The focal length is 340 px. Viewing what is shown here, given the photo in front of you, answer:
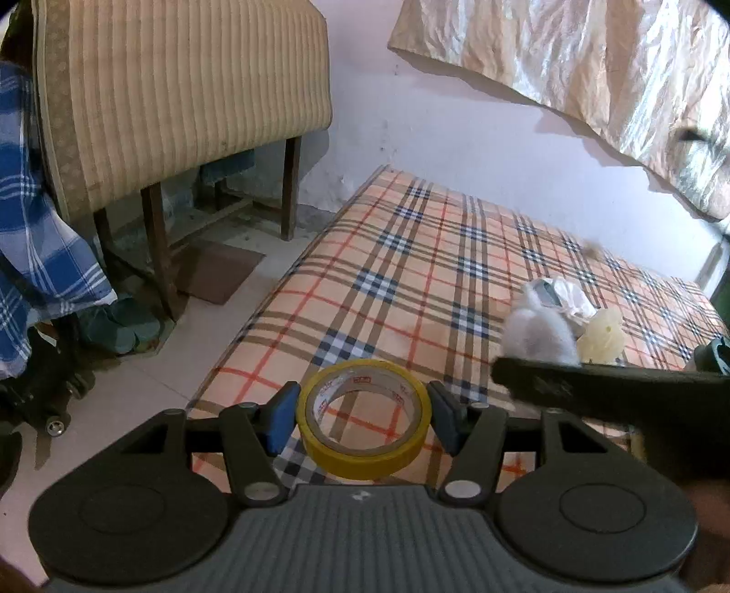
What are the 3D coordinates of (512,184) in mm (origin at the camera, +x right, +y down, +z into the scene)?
(467, -404, 959)

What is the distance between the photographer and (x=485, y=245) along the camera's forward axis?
0.456 meters

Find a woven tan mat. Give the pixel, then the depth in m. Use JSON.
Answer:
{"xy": [183, 87], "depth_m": 0.444}

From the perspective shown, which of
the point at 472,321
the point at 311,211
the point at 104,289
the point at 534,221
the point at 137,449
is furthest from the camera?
the point at 311,211

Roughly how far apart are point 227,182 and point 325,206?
42.2 cm

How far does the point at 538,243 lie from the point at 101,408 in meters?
0.946

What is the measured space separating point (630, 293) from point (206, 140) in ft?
2.675

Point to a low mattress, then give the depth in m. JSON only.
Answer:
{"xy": [411, 283], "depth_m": 0.355}

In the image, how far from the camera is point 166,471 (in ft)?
0.199

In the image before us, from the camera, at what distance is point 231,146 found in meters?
0.612

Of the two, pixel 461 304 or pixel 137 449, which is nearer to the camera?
pixel 137 449

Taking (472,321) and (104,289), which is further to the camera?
(104,289)

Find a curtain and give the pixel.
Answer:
(593, 59)

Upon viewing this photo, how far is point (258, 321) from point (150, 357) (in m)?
0.632

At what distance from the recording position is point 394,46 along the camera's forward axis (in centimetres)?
78.9

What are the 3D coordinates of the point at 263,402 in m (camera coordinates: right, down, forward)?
(-0.067, 0.059, 0.213)

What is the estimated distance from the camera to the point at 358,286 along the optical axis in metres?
0.328

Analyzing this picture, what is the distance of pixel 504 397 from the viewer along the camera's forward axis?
0.261 metres

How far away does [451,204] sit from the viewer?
1.782ft

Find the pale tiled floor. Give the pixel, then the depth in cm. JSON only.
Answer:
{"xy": [151, 388], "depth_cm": 66.2}

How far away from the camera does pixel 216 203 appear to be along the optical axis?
3.973ft
